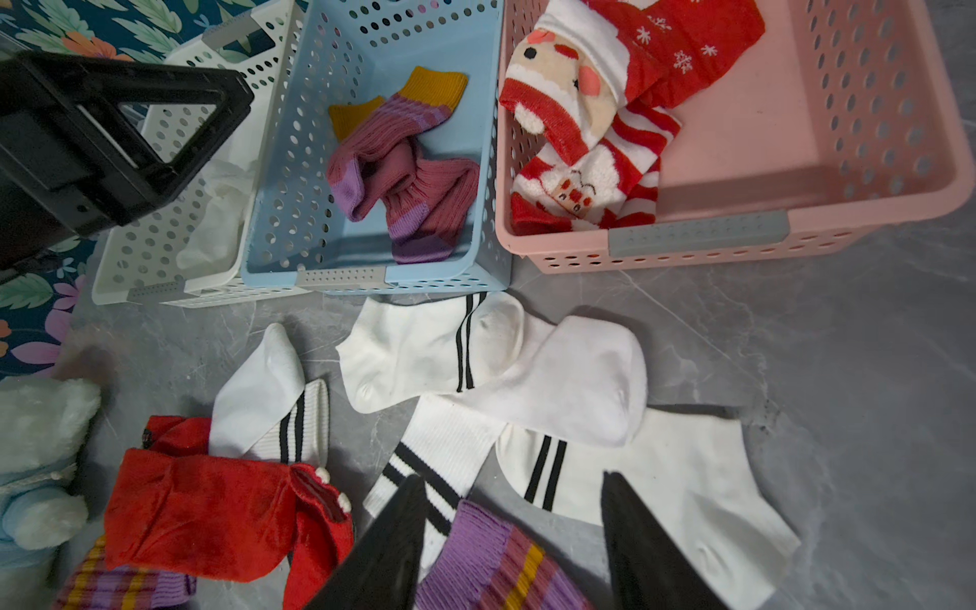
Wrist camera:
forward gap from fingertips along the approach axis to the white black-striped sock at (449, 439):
13 centimetres
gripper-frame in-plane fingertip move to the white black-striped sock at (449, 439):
Left 4 centimetres, down 13 centimetres
